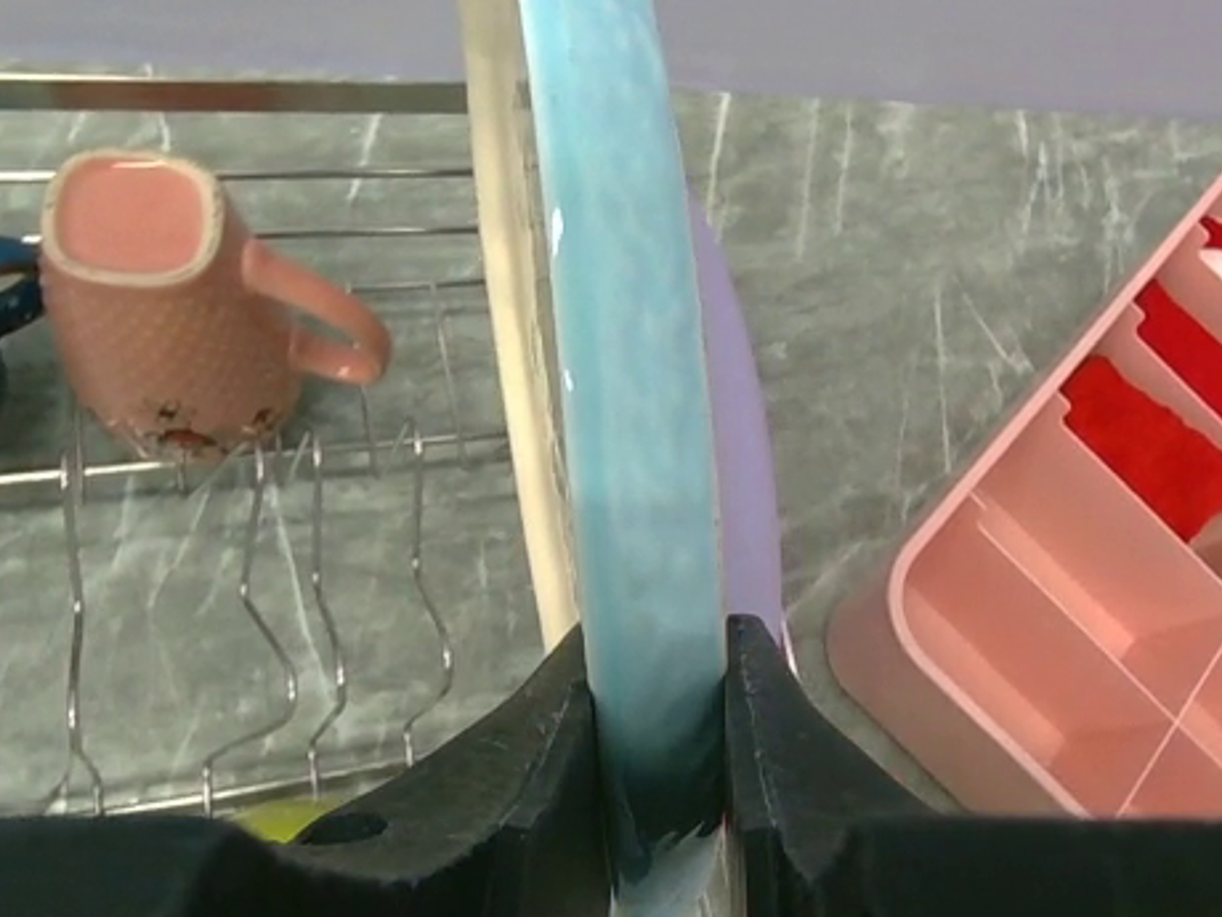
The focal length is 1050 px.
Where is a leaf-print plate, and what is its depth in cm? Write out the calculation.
Pixel: (625, 277)
Edges: (564, 411), (707, 396)
Apparent size = √((707 − 564)² + (411 − 396)²) = 144 px
Actual size ≈ 1.4 cm
Depth = focal length × actual size / apparent size = 1050 × 1.4 / 144 = 10.2 cm
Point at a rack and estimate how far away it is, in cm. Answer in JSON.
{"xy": [160, 86], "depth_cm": 29.3}
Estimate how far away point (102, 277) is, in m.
0.263
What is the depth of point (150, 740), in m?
0.339
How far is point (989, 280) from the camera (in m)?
0.497
